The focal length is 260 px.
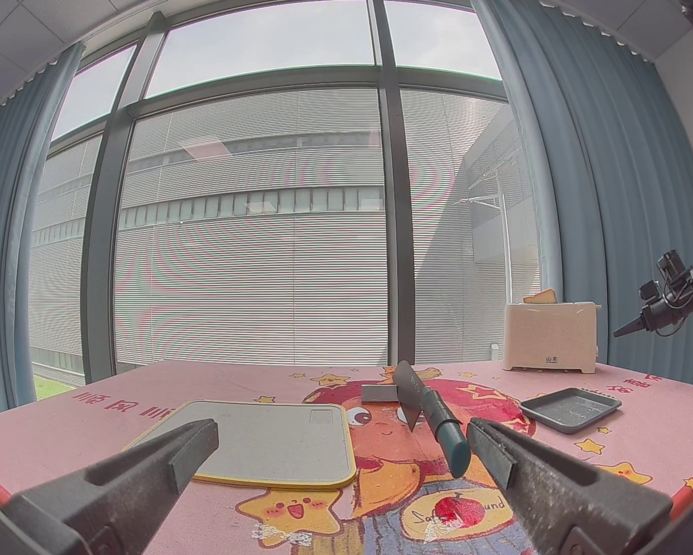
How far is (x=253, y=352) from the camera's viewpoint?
103.2cm

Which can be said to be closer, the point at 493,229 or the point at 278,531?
the point at 278,531

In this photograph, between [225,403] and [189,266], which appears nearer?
[225,403]

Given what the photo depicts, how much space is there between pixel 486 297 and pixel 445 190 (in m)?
0.481

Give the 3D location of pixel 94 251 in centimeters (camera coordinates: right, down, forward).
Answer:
(-121.9, -15.2, 96.5)

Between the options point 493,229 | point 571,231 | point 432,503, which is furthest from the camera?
point 493,229

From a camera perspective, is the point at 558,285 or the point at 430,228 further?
the point at 430,228

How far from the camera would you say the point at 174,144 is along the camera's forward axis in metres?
1.126

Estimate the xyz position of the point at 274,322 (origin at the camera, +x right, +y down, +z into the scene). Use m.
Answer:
(-0.293, 0.184, 1.042)

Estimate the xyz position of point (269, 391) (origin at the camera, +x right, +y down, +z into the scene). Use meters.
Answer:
(-0.143, 0.214, 0.455)

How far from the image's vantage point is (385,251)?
3.473ft

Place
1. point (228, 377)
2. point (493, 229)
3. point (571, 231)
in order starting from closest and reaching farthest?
point (228, 377) < point (571, 231) < point (493, 229)

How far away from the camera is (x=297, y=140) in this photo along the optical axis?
111.3 cm

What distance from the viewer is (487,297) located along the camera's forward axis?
1.035 m

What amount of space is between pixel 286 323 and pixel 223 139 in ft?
3.034

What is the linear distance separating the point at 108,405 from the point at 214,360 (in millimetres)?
766

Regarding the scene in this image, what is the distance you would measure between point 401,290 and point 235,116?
1137mm

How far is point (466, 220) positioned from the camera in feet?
3.491

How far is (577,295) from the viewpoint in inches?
30.75

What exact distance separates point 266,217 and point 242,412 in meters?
0.885

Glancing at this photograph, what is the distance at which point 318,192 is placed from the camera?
1086 millimetres

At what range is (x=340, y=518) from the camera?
157mm

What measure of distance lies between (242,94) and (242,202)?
2.013ft
